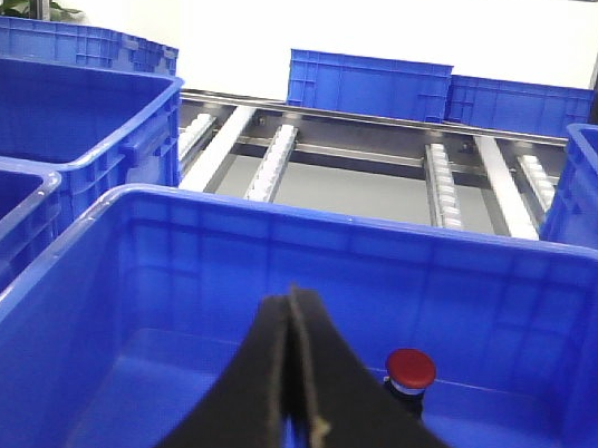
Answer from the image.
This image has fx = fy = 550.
| the round red cap L-R distance from jaws | right: 99mm |
| the blue crate at <102, 344> lateral displacement from the fingertips | left: 161mm |
| the round red cap axial distance ahead of gripper | 262mm |
| Aim at the round red cap image vertical direction | down |
| required vertical gripper shift to the blue crate at <102, 344>, wrist frame | down: 232mm |
| tool tip to the blue crate at <102, 344> along axis | 307mm |
